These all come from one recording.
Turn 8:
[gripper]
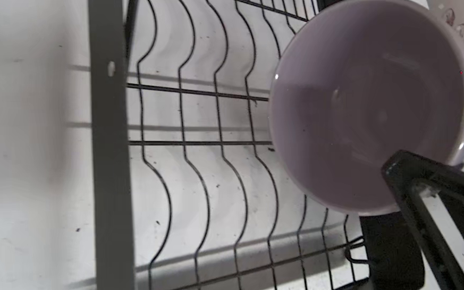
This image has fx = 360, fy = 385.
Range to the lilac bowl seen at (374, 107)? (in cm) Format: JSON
{"result_cm": 24.8}

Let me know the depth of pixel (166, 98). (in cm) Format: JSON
{"result_cm": 27.2}

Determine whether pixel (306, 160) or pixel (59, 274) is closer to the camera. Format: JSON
{"result": "pixel (59, 274)"}

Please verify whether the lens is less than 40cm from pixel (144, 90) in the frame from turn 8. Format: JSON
{"result": true}

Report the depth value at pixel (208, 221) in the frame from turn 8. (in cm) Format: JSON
{"result_cm": 27.7}

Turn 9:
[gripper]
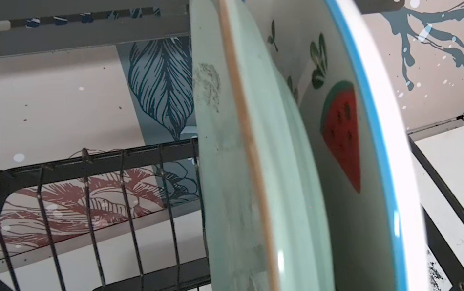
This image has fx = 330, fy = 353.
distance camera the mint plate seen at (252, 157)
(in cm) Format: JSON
{"result_cm": 6.9}

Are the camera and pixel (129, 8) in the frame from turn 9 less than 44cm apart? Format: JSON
{"result": true}

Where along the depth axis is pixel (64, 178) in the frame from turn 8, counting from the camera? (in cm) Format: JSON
{"result_cm": 21.8}

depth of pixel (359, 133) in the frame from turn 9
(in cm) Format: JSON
{"result_cm": 7.7}

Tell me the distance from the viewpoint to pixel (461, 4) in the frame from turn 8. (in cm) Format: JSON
{"result_cm": 75.1}

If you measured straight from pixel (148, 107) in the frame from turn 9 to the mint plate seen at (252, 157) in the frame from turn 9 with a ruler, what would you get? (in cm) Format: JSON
{"result_cm": 40.2}

